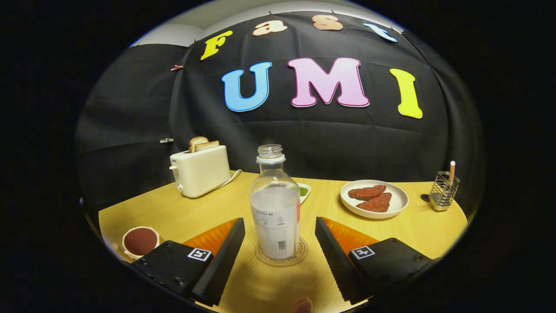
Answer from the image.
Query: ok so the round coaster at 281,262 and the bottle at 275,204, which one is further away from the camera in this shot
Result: round coaster
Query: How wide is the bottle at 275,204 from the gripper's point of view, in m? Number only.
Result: 0.051
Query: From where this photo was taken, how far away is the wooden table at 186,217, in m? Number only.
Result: 0.293
